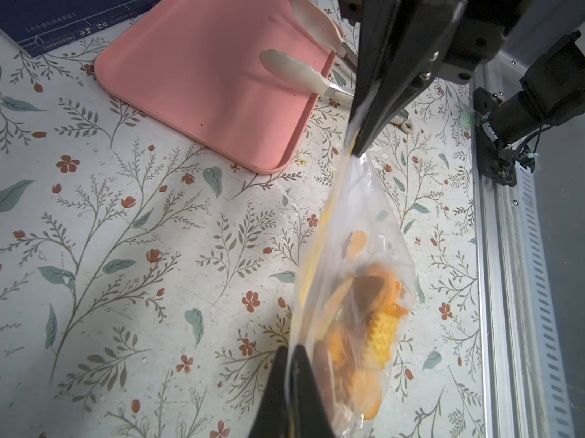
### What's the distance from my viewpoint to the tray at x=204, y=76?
It's roughly 0.292 m from the lens.

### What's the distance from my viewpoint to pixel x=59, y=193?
It's roughly 0.205 m from the lens.

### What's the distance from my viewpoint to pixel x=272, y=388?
It's roughly 0.072 m from the lens.

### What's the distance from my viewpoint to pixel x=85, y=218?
It's roughly 0.205 m from the lens.

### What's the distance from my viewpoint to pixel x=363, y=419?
It's roughly 0.208 m from the lens.

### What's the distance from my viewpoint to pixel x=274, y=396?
It's roughly 0.069 m from the lens.

